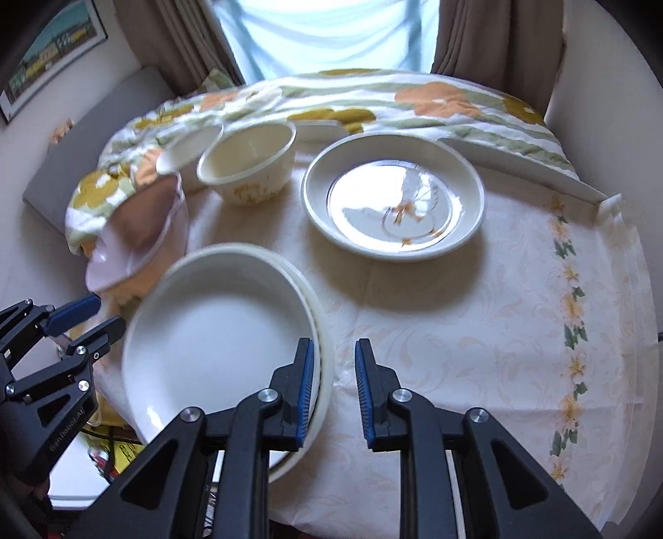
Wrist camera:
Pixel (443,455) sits 50 mm from the camera.
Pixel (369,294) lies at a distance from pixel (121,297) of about 297 mm.
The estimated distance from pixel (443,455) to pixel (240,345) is 166 mm.
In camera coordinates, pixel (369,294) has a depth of 197 mm.
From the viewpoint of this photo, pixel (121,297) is 238 mm away.
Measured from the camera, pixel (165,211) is 267 mm away.
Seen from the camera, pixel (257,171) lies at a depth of 208 mm.
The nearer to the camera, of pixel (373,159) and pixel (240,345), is pixel (240,345).
